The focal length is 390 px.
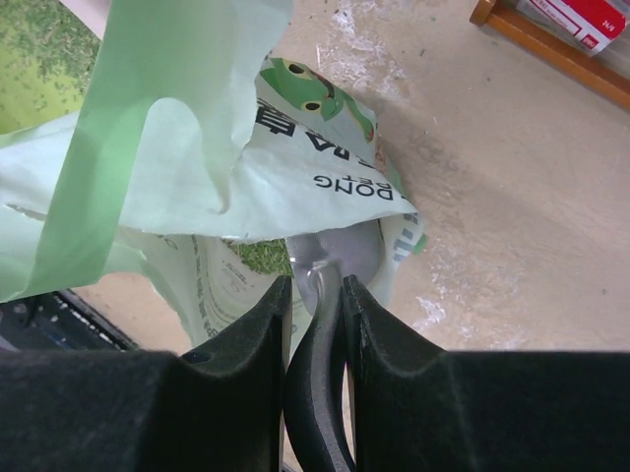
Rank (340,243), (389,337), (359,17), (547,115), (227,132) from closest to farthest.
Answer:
(389,337) → (227,132) → (340,243) → (547,115) → (359,17)

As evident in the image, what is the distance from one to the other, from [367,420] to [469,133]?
314mm

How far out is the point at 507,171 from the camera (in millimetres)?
337

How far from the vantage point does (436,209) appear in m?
0.362

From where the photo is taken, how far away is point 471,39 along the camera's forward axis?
1.056ft

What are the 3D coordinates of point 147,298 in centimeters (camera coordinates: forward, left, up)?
(49.0, 22.2, -7.3)

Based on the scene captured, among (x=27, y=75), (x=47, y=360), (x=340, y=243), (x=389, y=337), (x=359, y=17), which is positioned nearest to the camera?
(x=47, y=360)

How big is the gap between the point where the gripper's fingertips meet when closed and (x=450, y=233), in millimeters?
247

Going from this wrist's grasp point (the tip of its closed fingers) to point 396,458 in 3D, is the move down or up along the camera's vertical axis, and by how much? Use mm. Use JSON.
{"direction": "down", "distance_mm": 21}

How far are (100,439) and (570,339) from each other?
41.4 centimetres

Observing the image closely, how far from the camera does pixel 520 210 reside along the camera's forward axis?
341mm

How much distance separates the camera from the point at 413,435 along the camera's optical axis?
2.08 inches

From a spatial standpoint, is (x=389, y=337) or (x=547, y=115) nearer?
(x=389, y=337)

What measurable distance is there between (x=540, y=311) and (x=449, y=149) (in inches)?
6.76

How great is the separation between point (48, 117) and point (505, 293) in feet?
1.812

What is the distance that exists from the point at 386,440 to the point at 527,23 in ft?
1.101

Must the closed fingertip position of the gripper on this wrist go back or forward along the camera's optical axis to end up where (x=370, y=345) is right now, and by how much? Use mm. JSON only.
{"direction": "back", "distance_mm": 68}

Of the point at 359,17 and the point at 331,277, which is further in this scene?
the point at 359,17

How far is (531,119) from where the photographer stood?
0.322 m

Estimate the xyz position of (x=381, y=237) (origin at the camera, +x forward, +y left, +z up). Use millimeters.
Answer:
(183, -28, 2)

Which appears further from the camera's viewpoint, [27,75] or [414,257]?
[27,75]

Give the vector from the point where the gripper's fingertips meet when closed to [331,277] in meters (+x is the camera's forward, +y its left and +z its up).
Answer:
(0.003, -0.005, 0.001)

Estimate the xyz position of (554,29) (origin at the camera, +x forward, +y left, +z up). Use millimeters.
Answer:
(285, -174, 158)

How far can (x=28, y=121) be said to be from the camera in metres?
0.474

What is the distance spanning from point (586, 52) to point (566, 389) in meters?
0.346

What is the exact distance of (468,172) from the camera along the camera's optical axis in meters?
0.346

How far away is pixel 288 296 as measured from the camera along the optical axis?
12.6 cm
